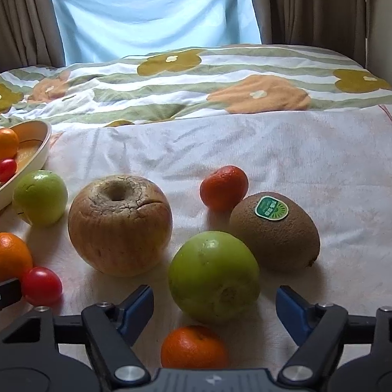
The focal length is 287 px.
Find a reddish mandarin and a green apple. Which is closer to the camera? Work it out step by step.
Reddish mandarin: pixel (225, 187), depth ≈ 21.3 cm
Green apple: pixel (215, 275), depth ≈ 14.6 cm
Depths: 14.6 < 21.3
Closer: green apple
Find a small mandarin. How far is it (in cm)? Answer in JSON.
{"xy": [193, 345], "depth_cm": 13.7}
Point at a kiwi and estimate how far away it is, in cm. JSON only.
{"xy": [276, 233], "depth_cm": 17.4}
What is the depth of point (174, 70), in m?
0.927
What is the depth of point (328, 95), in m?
0.723
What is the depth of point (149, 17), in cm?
122.0
